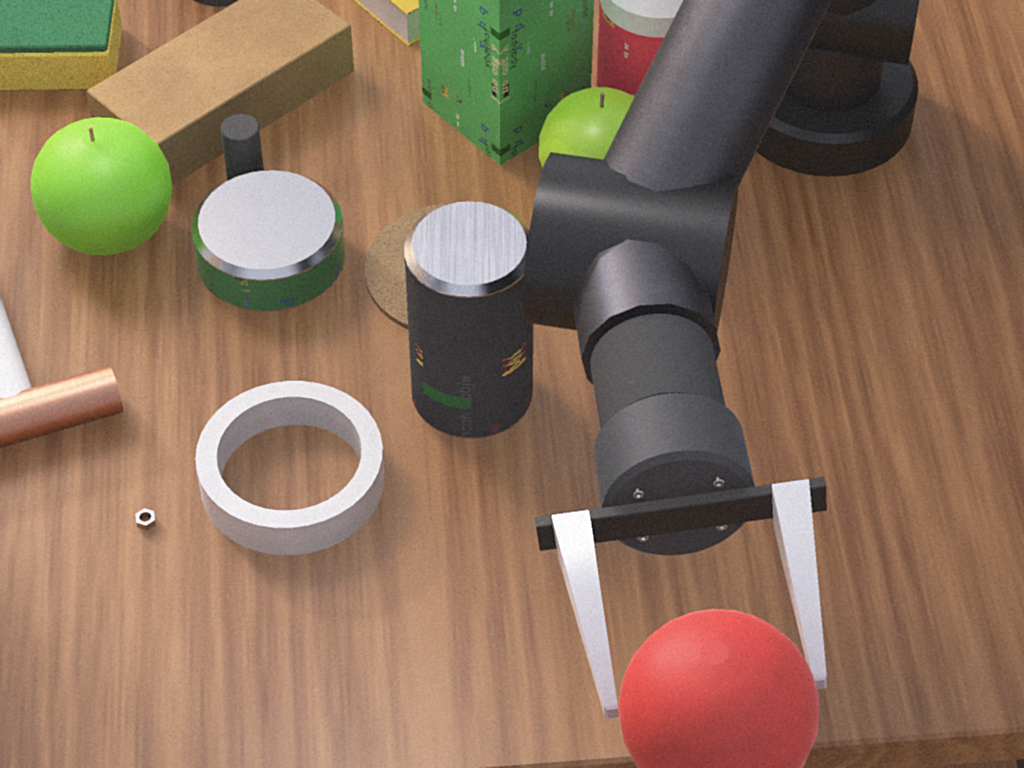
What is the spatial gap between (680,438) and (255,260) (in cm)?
39.3

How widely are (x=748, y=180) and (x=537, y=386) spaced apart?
203mm

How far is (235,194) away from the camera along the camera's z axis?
4.323ft

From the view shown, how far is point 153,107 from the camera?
1358 millimetres

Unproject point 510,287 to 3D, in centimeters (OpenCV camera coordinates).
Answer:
(-0.1, -4.8, 116.2)

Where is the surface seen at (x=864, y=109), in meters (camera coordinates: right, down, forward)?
(0.207, -0.161, 1.362)

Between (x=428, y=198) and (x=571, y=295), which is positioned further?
(x=428, y=198)

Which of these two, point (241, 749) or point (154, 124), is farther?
point (154, 124)

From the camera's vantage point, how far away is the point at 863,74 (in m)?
1.34

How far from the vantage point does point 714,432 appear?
0.97 metres

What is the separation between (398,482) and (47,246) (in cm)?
27.0

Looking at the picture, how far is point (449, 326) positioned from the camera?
117.6 centimetres

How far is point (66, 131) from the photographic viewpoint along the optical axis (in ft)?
4.27

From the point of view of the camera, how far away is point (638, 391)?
998 millimetres

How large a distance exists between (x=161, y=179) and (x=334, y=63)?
16.3 centimetres

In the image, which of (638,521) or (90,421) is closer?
(638,521)

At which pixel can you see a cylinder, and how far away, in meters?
(241, 145), 1.332 meters

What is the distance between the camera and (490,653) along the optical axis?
1.16 metres
